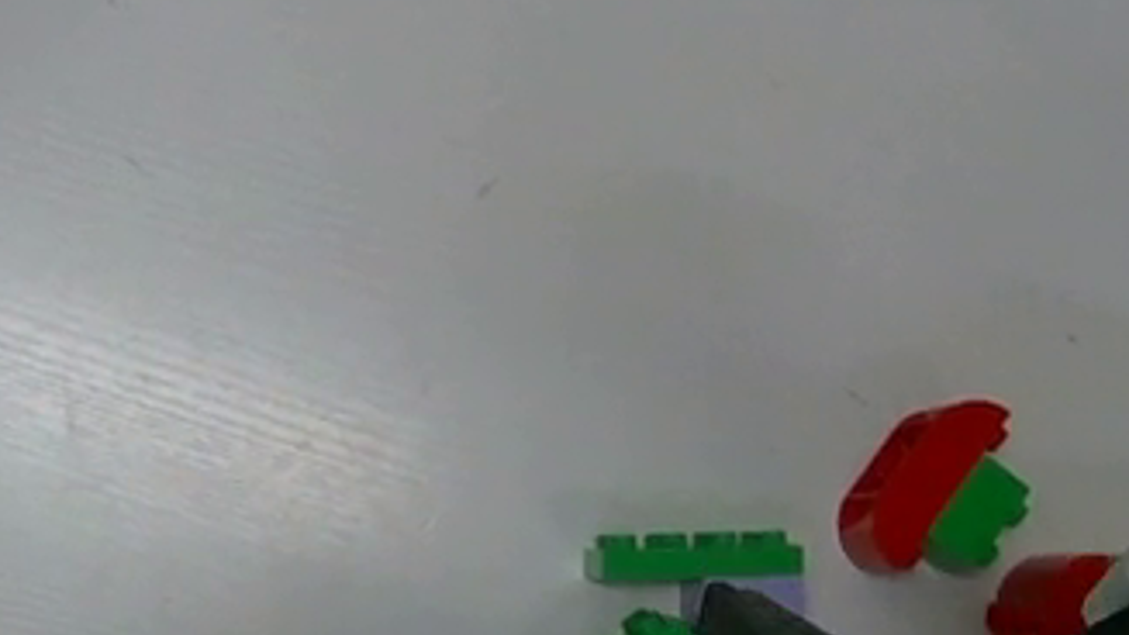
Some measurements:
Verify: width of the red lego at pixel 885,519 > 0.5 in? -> Yes
